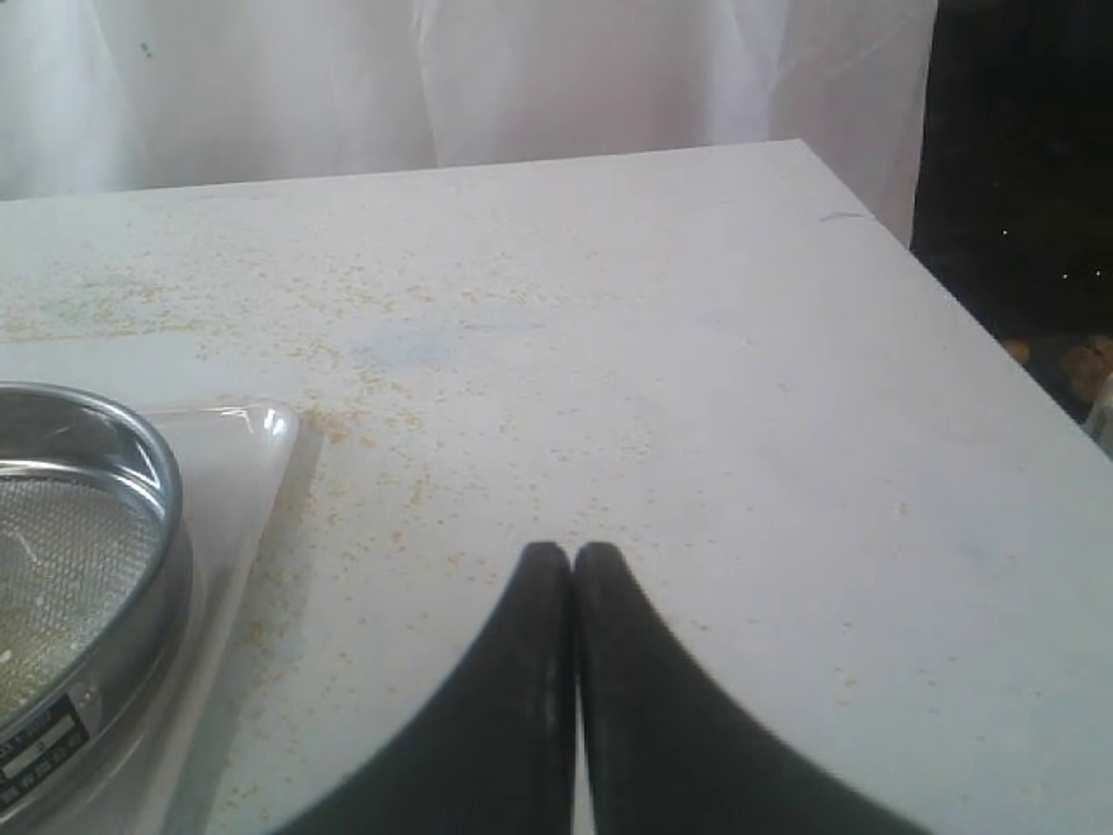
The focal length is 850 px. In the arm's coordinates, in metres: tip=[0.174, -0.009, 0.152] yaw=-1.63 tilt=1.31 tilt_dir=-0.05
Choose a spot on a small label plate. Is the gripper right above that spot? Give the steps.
Small label plate: pixel (44, 740)
Spot straight below the gripper: below the image
Gap right in the image ≈ -0.147 m
Gap up in the image ≈ 0.061 m
Image right, in the arm's axes = (cos(yaw), sin(yaw)) = (cos(-1.63), sin(-1.63)) = (-0.059, -0.998)
Image up, in the arm's axes = (-sin(yaw), cos(yaw)) = (0.998, -0.059)
Move = gap right × image right + gap up × image up = -0.147 × (-0.059, -0.998) + 0.061 × (0.998, -0.059) = (0.070, 0.143) m
Goal = tip + move = (0.174, -0.009) + (0.070, 0.143) = (0.244, 0.134) m
Distance to move = √(0.070² + 0.143²) = 0.159 m
Lined up (within 0.02 m)? 0.159 ≥ 0.02, so no
